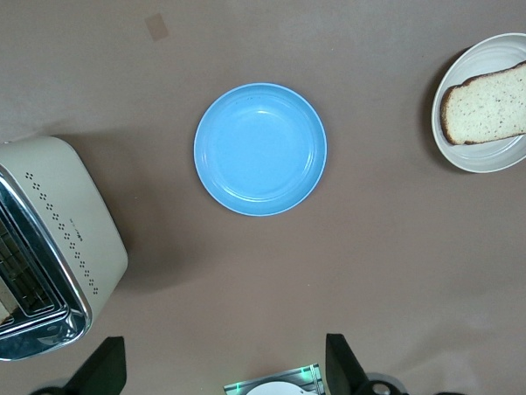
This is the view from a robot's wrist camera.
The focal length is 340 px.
In standard image coordinates, is the x value of the toaster seen at <41, 229> less than half the image width? Format: JSON
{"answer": "yes"}
Sliding the toaster seen at <41, 229> straight sideways out of the frame, which way is the longer trip, left or right? Format: JSON
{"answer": "right"}
